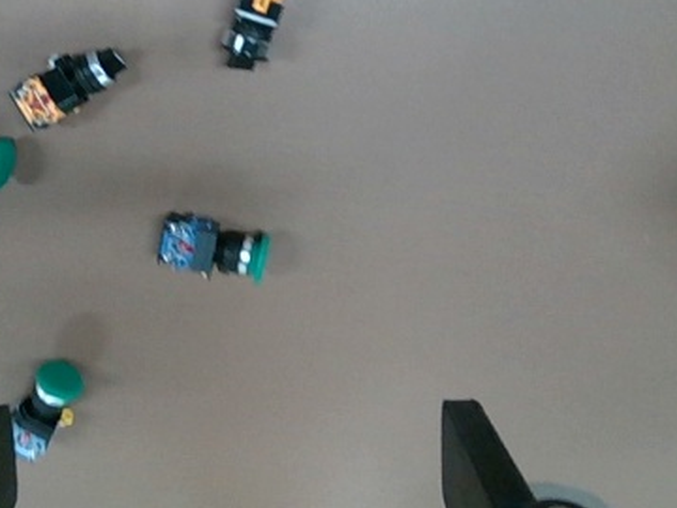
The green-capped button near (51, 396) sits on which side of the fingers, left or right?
left
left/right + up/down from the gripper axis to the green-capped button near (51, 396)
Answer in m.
left by 0.157; down by 0.171
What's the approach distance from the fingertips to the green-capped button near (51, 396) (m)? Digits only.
0.371
